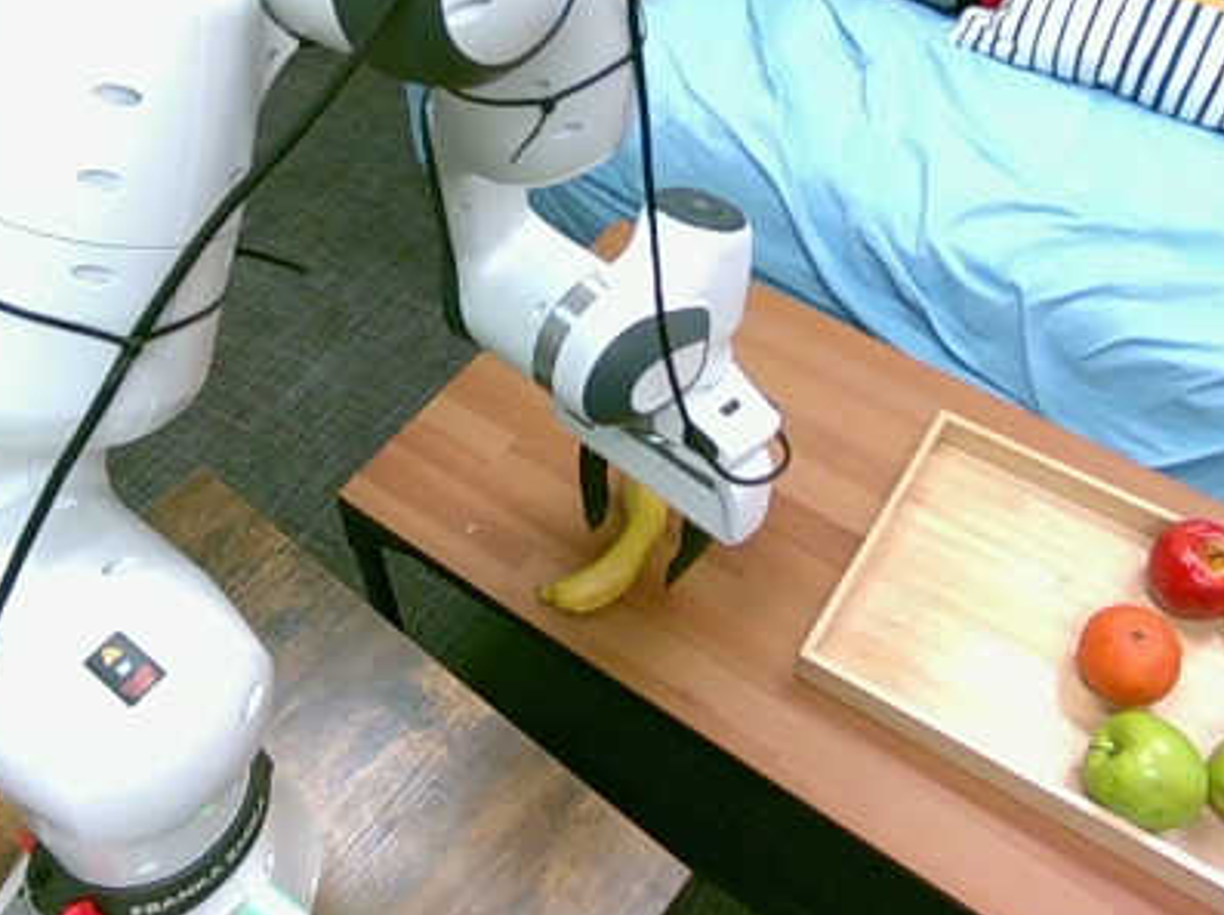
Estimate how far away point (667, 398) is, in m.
0.82
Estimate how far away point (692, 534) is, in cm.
96.9
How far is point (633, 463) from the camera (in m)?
0.98
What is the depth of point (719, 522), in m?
0.93
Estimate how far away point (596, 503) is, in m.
1.04
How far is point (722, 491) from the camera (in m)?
0.91
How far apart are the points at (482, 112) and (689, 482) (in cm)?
41.4
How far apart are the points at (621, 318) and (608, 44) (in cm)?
23.4
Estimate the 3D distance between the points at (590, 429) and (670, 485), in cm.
8.6
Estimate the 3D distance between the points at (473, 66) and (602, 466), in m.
0.60
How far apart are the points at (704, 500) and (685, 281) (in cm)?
20.2
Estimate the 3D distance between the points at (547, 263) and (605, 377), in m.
0.09
